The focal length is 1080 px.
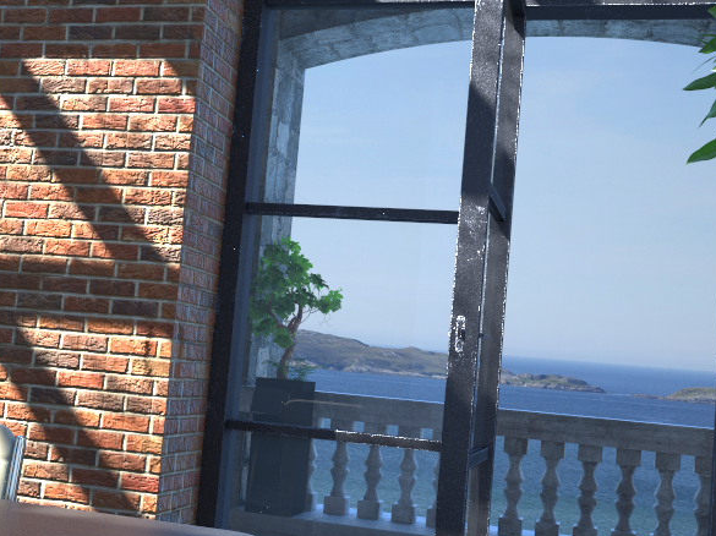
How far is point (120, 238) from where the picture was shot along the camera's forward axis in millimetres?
3776

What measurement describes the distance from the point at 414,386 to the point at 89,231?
130 cm

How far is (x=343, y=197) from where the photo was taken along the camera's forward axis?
4116 millimetres

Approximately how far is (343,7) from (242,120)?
0.58 meters

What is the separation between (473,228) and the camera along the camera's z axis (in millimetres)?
3151

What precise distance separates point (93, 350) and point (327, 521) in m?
1.07

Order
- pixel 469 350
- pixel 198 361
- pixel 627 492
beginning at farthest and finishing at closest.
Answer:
1. pixel 627 492
2. pixel 198 361
3. pixel 469 350

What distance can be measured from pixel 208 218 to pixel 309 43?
0.81 m

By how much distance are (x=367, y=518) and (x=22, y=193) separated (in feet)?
5.67

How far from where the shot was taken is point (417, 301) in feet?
13.2

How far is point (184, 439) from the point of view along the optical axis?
152 inches

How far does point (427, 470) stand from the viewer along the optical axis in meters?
3.93

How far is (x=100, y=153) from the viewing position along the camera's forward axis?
12.6 feet

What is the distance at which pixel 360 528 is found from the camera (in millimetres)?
3961

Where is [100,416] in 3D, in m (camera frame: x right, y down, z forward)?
(-0.89, 0.52, 3.72)

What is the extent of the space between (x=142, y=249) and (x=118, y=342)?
0.34 metres

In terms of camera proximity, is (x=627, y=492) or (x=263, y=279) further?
(x=627, y=492)

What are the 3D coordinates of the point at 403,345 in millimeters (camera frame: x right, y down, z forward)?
(164, 286, 4002)

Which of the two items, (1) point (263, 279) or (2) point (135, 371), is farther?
(1) point (263, 279)

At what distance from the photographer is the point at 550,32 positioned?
25.6ft

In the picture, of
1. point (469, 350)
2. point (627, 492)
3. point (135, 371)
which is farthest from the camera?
point (627, 492)

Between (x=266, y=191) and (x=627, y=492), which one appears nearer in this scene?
(x=266, y=191)

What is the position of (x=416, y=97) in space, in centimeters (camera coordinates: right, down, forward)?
(22, -64, 410)
